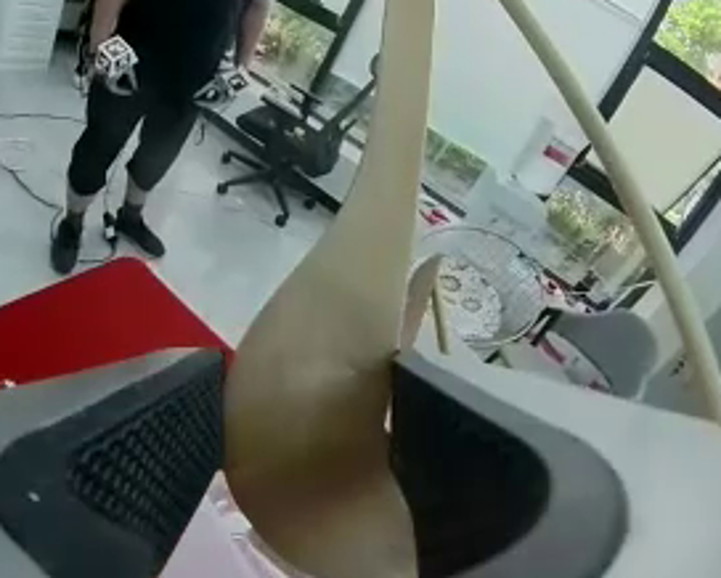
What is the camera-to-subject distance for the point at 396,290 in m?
0.110

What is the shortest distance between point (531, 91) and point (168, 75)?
7.457ft

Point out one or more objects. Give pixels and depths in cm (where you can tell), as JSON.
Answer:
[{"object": "person", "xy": [170, 25], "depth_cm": 86.0}, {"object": "hanger", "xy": [356, 250]}]

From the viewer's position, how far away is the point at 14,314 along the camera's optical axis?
1.272 feet

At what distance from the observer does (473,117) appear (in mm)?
2527

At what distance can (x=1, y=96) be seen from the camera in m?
1.619

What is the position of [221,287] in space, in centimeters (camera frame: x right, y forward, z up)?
(-62.3, 178.8, -1.3)

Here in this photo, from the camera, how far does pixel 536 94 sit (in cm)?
232.4

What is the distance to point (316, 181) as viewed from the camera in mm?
2670

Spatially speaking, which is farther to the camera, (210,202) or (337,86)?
(337,86)

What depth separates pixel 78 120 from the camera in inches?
75.52

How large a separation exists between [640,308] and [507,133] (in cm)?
147.4

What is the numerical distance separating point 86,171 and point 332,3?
2.271 m

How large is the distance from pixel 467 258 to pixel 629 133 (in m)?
1.426

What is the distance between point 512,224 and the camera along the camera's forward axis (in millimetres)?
2034

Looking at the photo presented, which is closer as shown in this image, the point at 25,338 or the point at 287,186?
the point at 25,338

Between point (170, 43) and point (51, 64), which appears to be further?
point (51, 64)

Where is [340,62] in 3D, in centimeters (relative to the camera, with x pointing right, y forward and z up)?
(-12.0, 258.8, 162.2)
